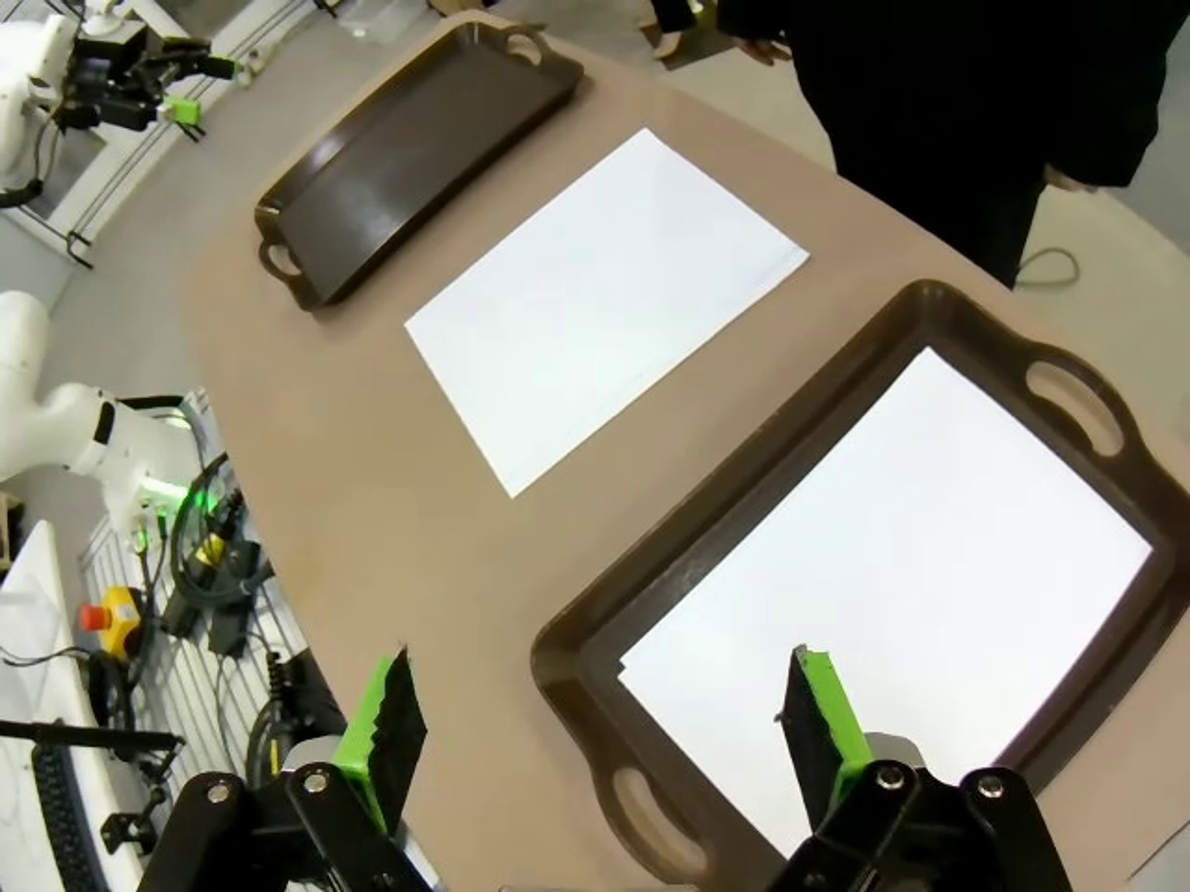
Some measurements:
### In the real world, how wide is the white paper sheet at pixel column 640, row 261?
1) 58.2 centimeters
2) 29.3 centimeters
2

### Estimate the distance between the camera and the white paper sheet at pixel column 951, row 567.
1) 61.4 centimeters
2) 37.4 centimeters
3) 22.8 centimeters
2

